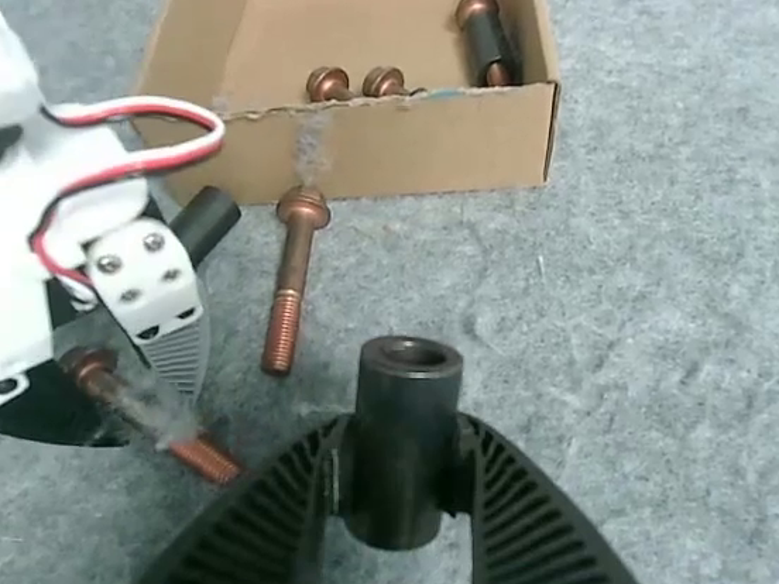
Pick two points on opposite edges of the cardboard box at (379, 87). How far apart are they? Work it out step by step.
Actual size ≈ 14.9 cm
Opposite edges: (139, 87), (558, 87)
Size in pixels = 558 − 139 = 419 px
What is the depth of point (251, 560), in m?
0.08
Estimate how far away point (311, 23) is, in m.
0.33
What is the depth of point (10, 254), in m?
0.13
